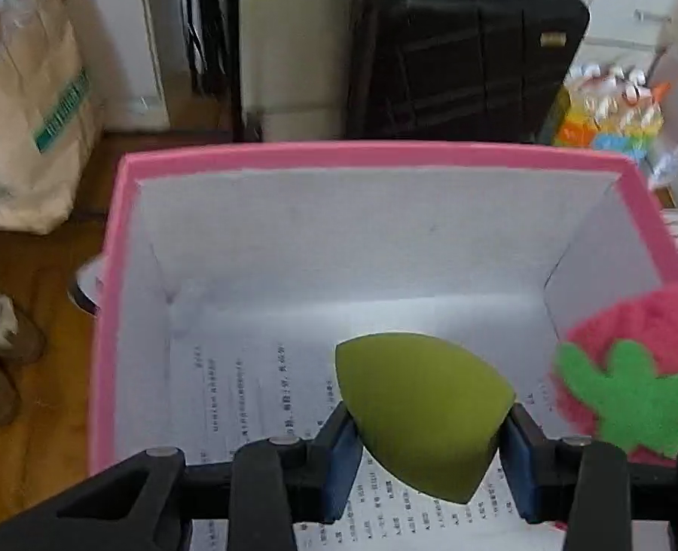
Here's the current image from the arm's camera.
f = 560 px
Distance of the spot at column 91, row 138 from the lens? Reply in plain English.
The camera depth at the spot at column 91, row 138 is 0.954m.
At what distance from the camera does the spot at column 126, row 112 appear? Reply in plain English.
The camera depth at the spot at column 126, row 112 is 1.180m.
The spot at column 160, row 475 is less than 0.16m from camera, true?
yes
